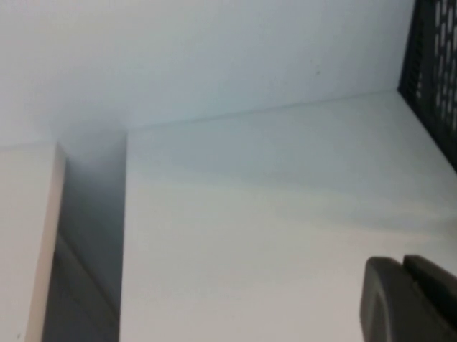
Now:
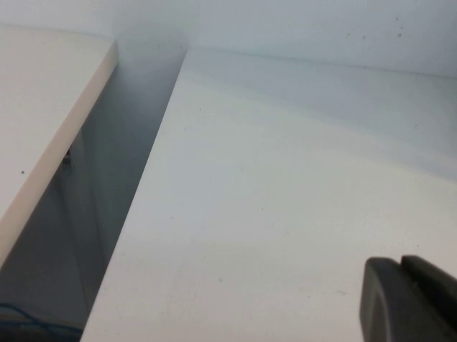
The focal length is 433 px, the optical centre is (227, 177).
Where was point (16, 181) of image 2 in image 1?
out of view
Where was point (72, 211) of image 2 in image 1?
[68, 289]
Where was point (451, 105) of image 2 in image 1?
[378, 133]
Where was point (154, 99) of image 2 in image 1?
[111, 177]
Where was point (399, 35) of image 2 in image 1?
[317, 72]
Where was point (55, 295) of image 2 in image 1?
out of view
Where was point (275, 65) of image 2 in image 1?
[212, 131]
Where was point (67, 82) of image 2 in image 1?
[25, 217]
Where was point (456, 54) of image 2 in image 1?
[374, 72]
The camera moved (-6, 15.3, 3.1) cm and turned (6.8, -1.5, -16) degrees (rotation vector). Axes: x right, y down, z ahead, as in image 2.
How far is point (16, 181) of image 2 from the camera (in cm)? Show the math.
In image 1: out of view, so can't triangulate
Depth ≈ 36.6 cm
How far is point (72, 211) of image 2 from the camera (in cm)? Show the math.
In image 1: (68, 289)
Lens distortion: small
With the camera's turn undone = (68, 289) rotated by (-6.8, 1.5, 16) degrees = (43, 295)
Disparity in y = 295 - 211 = 84 px
Pixels from centre = 295 - 177 = 118 px
Depth = (focal length · move down - pixels from centre · move ahead) / disparity = (433 · 15.3 - 118 · 3.1) / 84 = (6624.9 - 365.8) / 84 = 6259.1 / 84 = 74.5 cm
